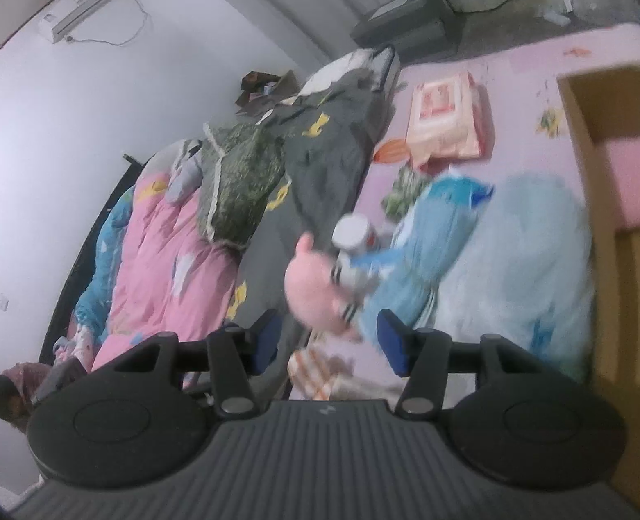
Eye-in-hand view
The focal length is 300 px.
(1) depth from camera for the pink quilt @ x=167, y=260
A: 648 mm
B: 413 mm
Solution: A
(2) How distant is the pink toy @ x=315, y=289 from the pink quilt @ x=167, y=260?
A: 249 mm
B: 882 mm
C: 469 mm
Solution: C
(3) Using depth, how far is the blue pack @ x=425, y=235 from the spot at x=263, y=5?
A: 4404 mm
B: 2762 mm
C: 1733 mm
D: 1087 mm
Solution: B
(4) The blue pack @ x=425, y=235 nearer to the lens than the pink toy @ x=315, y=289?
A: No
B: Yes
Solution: B
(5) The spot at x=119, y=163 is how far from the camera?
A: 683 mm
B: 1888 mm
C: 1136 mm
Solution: B
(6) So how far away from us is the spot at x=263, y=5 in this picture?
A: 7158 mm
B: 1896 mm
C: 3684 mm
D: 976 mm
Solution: B
